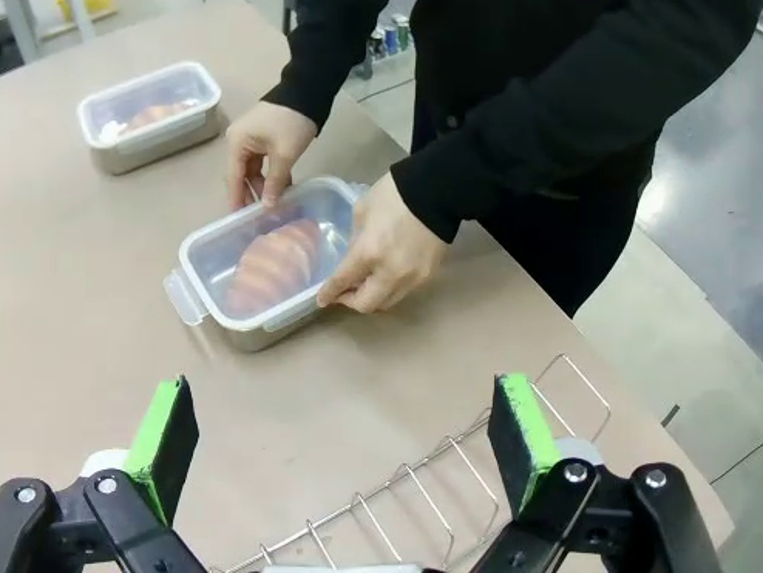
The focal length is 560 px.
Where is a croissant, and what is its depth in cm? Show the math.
Position in the image: (278, 264)
Edge pixels: (229, 289), (316, 246)
Size in pixels = √((316 - 229)² + (289 - 246)²) = 97 px
Real size ≈ 9.8 cm
Depth = focal length × real size / size in pixels = 560 × 9.8 / 97 = 56.6 cm
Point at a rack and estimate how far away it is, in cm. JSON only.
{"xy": [371, 510], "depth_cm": 41.0}
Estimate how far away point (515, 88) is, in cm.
42.2
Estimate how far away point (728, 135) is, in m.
1.92
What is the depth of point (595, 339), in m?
1.39
